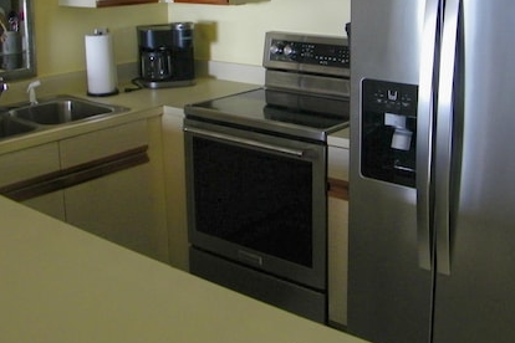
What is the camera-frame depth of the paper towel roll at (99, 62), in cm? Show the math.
Edge pixels: (98, 28), (103, 96)
Real span across the line of sight ≈ 30.9 cm
Apparent span = sqrt((103 - 98)^2 + (96 - 28)^2) = 68 px
Focal length ≈ 710 px
Distance from the camera = focal length * real span / apparent span = 710 * 30.9 / 68 = 322.6 cm
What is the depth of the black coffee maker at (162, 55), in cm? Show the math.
Edge pixels: (165, 23), (165, 87)
Real span across the line of sight ≈ 30.8 cm
Apparent span = 87 - 23 = 64 px
Distance from the camera = focal length * real span / apparent span = 710 * 30.8 / 64 = 341.7 cm
